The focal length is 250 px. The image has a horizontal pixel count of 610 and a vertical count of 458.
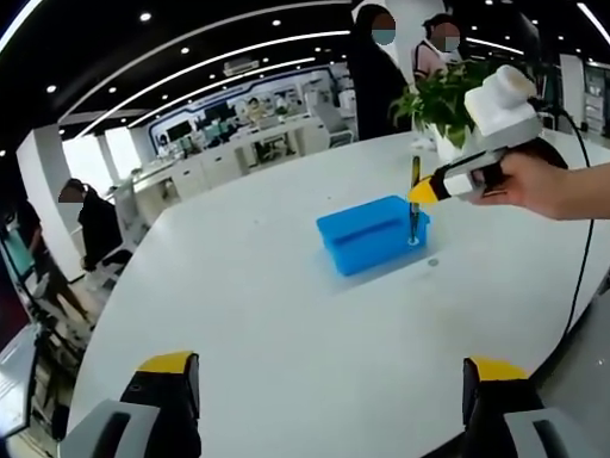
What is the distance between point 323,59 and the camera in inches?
181.78

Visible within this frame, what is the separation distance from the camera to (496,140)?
17.5cm

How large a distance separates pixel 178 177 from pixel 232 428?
9.003 ft

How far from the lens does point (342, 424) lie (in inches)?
7.73

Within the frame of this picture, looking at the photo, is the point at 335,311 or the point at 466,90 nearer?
the point at 335,311

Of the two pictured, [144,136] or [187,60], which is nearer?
[187,60]

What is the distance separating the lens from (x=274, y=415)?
221 millimetres

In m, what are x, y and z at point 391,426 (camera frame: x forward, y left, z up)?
(0.178, -0.078, -0.193)

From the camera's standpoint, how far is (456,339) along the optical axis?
0.771 ft

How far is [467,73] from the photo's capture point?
0.520 metres

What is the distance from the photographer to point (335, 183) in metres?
0.759

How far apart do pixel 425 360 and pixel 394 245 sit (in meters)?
0.197

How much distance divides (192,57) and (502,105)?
4.784 m

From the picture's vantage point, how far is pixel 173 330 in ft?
1.240

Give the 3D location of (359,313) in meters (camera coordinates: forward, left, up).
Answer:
(0.322, -0.072, -0.114)

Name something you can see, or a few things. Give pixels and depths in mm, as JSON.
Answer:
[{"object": "potted plant", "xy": [446, 105], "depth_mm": 573}]

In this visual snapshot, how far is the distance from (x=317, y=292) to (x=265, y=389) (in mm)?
169
